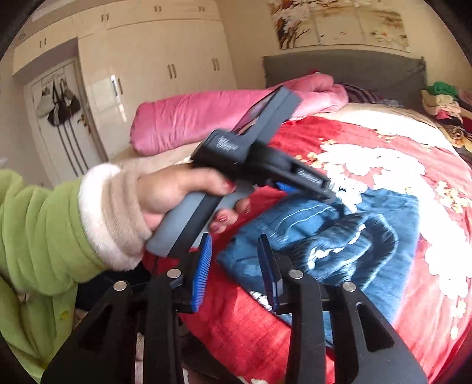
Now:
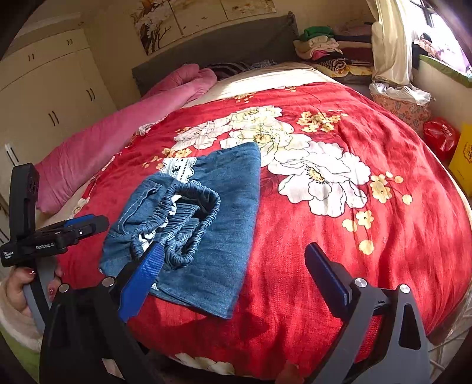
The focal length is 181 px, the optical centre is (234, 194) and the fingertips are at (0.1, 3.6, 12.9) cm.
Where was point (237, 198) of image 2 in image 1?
[401, 250]
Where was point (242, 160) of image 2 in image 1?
[409, 212]
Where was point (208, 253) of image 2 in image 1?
[368, 296]
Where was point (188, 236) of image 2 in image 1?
[354, 270]
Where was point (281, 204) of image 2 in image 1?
[424, 271]
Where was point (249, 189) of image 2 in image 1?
[412, 246]
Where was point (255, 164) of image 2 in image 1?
[417, 223]
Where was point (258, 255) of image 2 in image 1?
[400, 313]
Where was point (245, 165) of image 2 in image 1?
[411, 219]
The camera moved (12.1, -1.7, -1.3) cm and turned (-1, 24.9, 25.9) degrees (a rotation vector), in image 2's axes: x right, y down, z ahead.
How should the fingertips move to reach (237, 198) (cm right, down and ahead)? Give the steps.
Same point in image 1: (401, 250)
Lens distortion: too large to triangulate
Estimated depth ≈ 20.4 cm
Right of the camera = (x - centre x) × depth / focal length = (237 - 234) × 20.4 / 181 = 0.3 cm
Down from the camera = (y - centre y) × depth / focal length = (198 - 194) × 20.4 / 181 = 0.5 cm
Offset = (right, down, depth) - fingertips = (0.3, 0.5, 20.4) - (0.1, 3.6, 12.9) = (0.2, -3.1, 7.5) cm
Would closing now pinch that exact spot? no
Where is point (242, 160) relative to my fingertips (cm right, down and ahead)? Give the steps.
Same point in image 1: (409, 212)
Lens distortion: too large to triangulate
Estimated depth ≈ 24.2 cm
Right of the camera = (x - centre x) × depth / focal length = (242 - 234) × 24.2 / 181 = 1.1 cm
Down from the camera = (y - centre y) × depth / focal length = (160 - 194) × 24.2 / 181 = -4.5 cm
Offset = (right, down, depth) - fingertips = (1.1, -4.5, 24.2) - (0.1, 3.6, 12.9) = (1.0, -8.1, 11.3) cm
Would closing now pinch that exact spot? no
